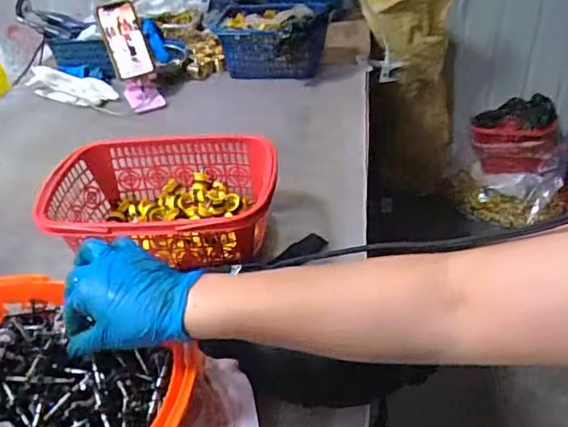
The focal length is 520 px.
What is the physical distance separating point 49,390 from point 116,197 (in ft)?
1.205

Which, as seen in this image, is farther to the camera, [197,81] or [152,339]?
[197,81]

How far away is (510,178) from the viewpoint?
1493 mm

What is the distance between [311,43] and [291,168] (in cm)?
34.2

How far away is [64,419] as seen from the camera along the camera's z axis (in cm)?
42.7

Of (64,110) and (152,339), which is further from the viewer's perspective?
(64,110)

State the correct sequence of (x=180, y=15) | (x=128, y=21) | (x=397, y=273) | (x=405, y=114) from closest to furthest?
1. (x=397, y=273)
2. (x=128, y=21)
3. (x=180, y=15)
4. (x=405, y=114)

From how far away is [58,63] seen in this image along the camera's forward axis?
1139 mm

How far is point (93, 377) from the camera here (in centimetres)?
44.6

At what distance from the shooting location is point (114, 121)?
1.024 meters

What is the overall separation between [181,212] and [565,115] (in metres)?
1.237

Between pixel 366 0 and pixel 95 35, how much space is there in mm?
630

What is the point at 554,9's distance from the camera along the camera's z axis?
1.444 meters

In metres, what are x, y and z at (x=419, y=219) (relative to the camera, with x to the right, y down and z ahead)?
(0.418, 0.019, 1.617)

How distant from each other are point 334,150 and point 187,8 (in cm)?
67.5

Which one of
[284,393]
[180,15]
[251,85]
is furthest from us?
[180,15]

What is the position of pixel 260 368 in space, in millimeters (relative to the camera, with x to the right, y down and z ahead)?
(-22, 148, 505)

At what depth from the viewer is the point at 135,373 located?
46.6 cm

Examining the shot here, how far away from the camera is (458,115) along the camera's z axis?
62.23 inches

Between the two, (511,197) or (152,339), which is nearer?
(152,339)

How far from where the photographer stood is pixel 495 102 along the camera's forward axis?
1567 mm

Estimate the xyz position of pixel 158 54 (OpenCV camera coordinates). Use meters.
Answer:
(-0.268, -0.340, 1.124)

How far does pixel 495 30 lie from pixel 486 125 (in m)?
0.269
